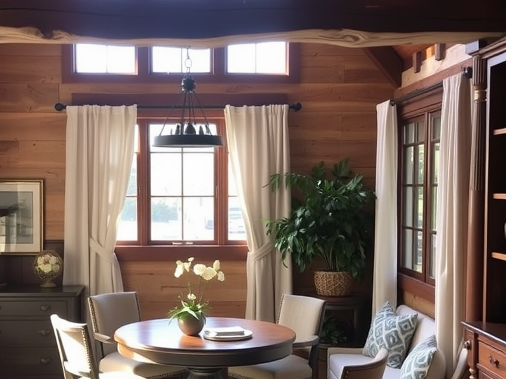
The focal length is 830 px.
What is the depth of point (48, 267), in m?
6.621
